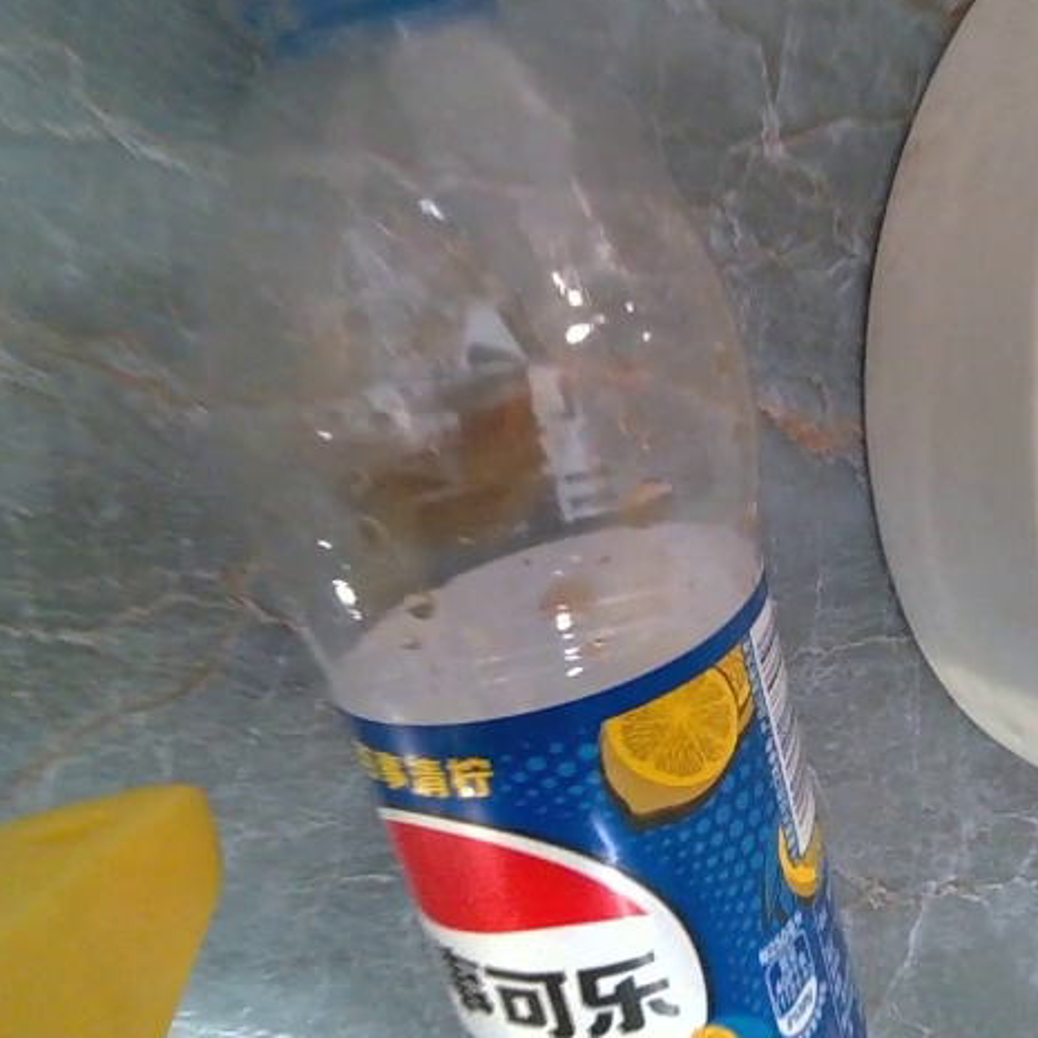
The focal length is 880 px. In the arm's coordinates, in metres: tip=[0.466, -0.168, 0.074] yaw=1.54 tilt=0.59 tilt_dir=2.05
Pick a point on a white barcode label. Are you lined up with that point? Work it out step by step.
White barcode label: pixel (798, 780)
Where the gripper would land: (626, 819)
Offset right in the picture ≈ 0.028 m
Offset up in the picture ≈ -0.005 m (measured parallel to the ground, though from here the point appears above the landing spot)
Picture right, in the arm's axes = (cos(yaw), sin(yaw)) = (cos(1.54), sin(1.54)) = (0.031, 1.000)
Picture up, in the arm's axes = (-sin(yaw), cos(yaw)) = (-1.000, 0.031)
Move = offset right × picture right + offset up × picture up = 0.028 × (0.031, 1.000) + (-0.005) × (-1.000, 0.031) = (0.006, 0.028) m
Target = tip + move = (0.466, -0.168) + (0.006, 0.028) = (0.472, -0.140) m
Distance to move = √(0.006² + 0.028²) = 0.029 m
Lined up (within 0.02 m)? 0.029 ≥ 0.02, so no
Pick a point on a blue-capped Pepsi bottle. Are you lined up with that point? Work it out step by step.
Blue-capped Pepsi bottle: pixel (481, 380)
Where the gripper would land: (626, 819)
Offset right in the picture ≈ -0.008 m
Offset up in the picture ≈ 0.047 m
Picture right, in the arm's axes = (cos(yaw), sin(yaw)) = (cos(1.54), sin(1.54)) = (0.031, 1.000)
Picture up, in the arm's axes = (-sin(yaw), cos(yaw)) = (-1.000, 0.031)
Move = offset right × picture right + offset up × picture up = -0.008 × (0.031, 1.000) + 0.047 × (-1.000, 0.031) = (-0.047, -0.007) m
Target = tip + move = (0.466, -0.168) + (-0.047, -0.007) = (0.419, -0.175) m
Distance to move = √((-0.047)² + (-0.007)²) = 0.048 m
Lined up (within 0.02 m)? 0.048 ≥ 0.02, so no
